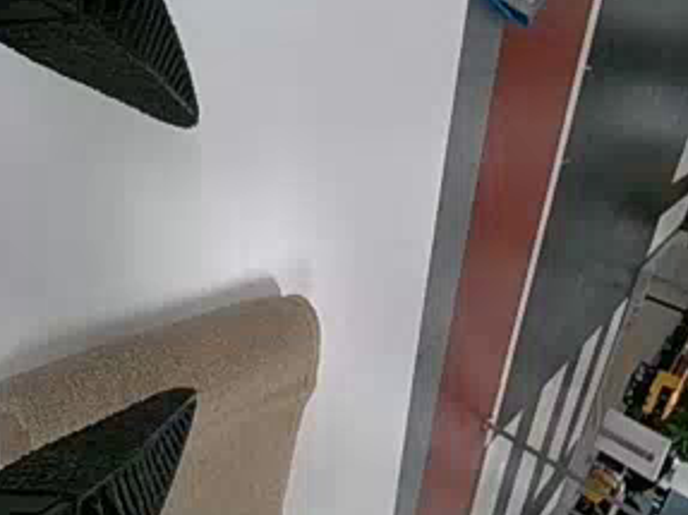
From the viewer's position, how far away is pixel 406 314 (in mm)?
512

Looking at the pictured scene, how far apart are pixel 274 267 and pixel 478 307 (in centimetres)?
250.0

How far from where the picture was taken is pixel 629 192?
4.18 m

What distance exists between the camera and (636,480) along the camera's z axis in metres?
7.13

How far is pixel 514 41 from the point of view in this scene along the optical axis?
204.0cm

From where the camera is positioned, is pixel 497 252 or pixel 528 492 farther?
pixel 528 492

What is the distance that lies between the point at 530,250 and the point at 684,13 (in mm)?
2417

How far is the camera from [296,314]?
351 mm

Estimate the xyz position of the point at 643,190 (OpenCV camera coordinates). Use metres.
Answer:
(2.790, -0.627, 4.542)

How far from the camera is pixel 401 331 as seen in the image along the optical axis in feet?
1.71

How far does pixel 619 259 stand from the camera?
4.71 metres

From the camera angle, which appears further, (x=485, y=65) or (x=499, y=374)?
(x=499, y=374)

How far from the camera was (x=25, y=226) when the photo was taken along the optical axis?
244 millimetres

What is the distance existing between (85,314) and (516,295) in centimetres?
302.3

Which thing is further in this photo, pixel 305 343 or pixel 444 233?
pixel 444 233

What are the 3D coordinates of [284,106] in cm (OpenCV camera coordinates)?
(-3.5, -9.1, 31.8)

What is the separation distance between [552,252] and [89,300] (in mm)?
3330

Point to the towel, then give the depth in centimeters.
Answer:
(255, 367), 32.8 centimeters
